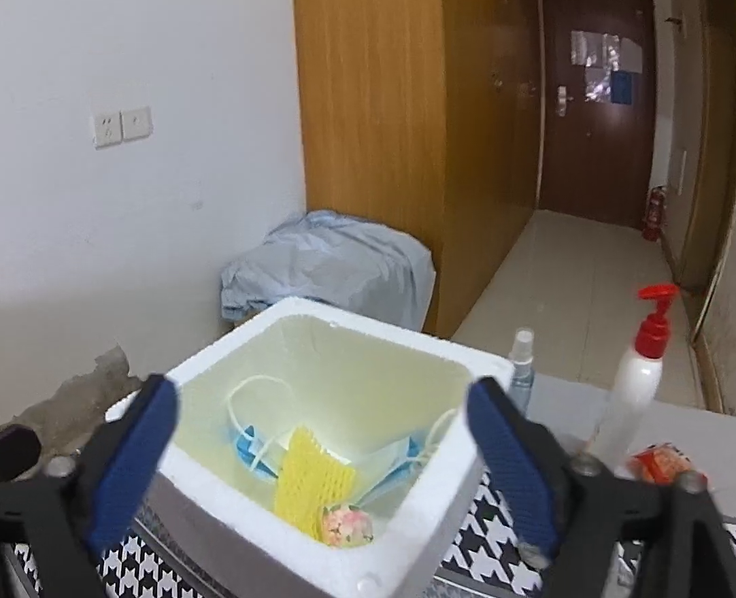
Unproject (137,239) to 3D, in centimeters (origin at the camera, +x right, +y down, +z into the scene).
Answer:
(-64.9, -16.0, 104.0)

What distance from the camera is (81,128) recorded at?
795 mm

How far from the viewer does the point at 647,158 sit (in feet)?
9.299

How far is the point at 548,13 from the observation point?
8.852ft

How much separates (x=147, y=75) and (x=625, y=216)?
12.041 ft

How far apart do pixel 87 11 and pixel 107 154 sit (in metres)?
0.403

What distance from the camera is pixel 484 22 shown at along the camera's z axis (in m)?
1.438

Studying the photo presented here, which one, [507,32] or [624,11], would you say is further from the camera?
[624,11]

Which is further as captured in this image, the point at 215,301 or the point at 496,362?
the point at 215,301

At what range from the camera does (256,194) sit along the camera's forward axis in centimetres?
141.1

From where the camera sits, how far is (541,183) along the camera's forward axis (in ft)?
11.296

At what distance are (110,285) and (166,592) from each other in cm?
98.4

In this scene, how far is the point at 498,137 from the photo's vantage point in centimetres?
188.4

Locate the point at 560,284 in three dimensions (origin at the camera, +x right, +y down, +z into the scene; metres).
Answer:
(1.147, -0.071, 2.297)

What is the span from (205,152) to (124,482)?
4.203ft

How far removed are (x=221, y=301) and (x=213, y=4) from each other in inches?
39.83

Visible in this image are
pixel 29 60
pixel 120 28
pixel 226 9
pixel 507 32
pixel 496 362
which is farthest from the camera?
pixel 507 32

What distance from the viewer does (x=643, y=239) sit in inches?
114.99

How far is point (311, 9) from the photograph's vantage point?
4.113 ft

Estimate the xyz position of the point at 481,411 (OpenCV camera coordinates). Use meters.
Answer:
(0.030, 0.030, 0.105)

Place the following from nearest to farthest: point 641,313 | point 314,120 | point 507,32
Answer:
point 314,120, point 507,32, point 641,313

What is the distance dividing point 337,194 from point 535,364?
1.089 m

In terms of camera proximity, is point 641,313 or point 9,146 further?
point 641,313
